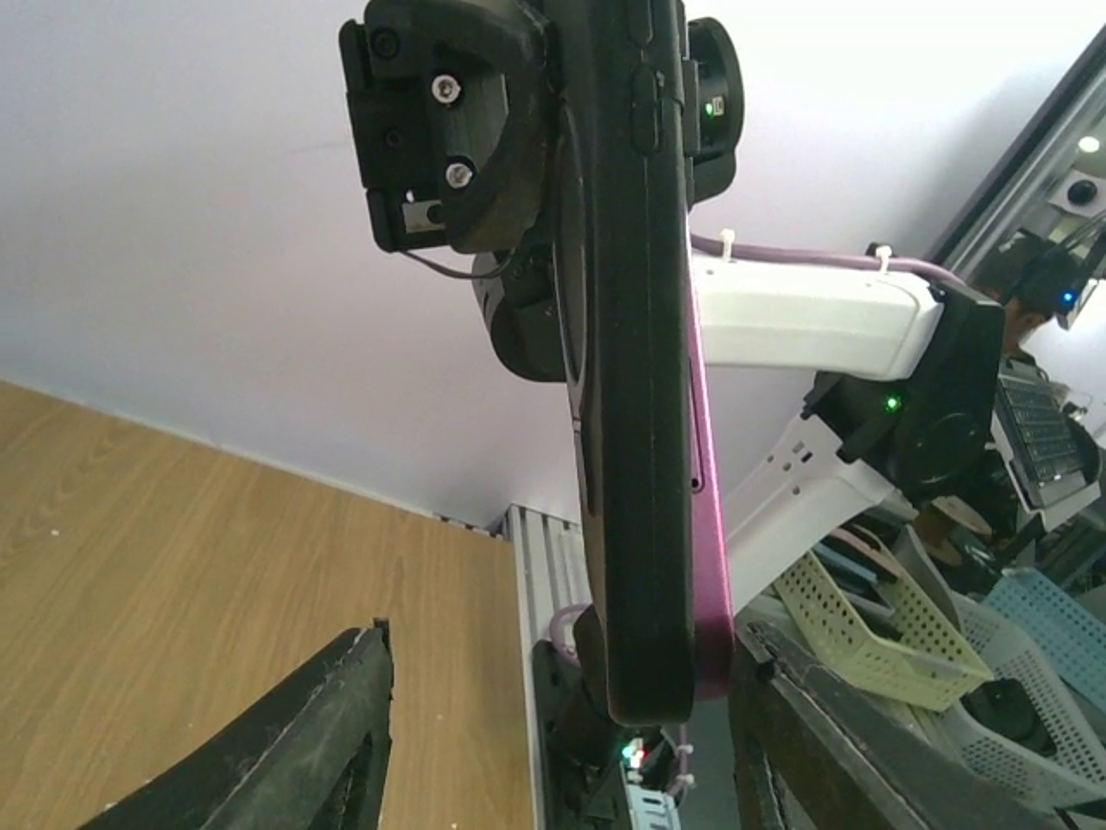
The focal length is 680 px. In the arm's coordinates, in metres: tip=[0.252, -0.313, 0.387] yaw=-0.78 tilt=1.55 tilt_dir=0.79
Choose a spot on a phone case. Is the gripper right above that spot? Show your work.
Phone case: pixel (622, 433)
Spot straight below the gripper: (555, 665)
Offset right in the picture: about -0.006 m (measured in the arm's xy plane; from this camera angle, the point appears right of the landing spot)
Offset up in the picture: about 0.010 m
Picture right, in the arm's axes = (cos(yaw), sin(yaw)) = (cos(-0.78), sin(-0.78)) = (0.711, -0.703)
Picture up, in the arm's axes = (-sin(yaw), cos(yaw)) = (0.703, 0.711)
Move = offset right * picture right + offset up * picture up = -0.006 * (0.711, -0.703) + 0.010 * (0.703, 0.711) = (0.003, 0.011) m
Target = tip + move = (0.252, -0.313) + (0.003, 0.011) = (0.255, -0.302) m
Length of the move = sqrt(0.003^2 + 0.011^2) = 0.011 m
Lined up (within 0.02 m)? 0.011 < 0.02, so yes
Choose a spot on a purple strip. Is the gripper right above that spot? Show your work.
Purple strip: pixel (709, 519)
Spot straight below the gripper: (555, 665)
Offset right in the picture: about 0.010 m
Offset up in the picture: about 0.007 m
Picture right, in the arm's axes = (cos(yaw), sin(yaw)) = (cos(-0.78), sin(-0.78)) = (0.711, -0.703)
Picture up, in the arm's axes = (-sin(yaw), cos(yaw)) = (0.703, 0.711)
Move = offset right * picture right + offset up * picture up = 0.010 * (0.711, -0.703) + 0.007 * (0.703, 0.711) = (0.012, -0.002) m
Target = tip + move = (0.252, -0.313) + (0.012, -0.002) = (0.264, -0.315) m
Length of the move = sqrt(0.012^2 + (-0.002)^2) = 0.012 m
Lined up (within 0.02 m)? 0.012 < 0.02, so yes
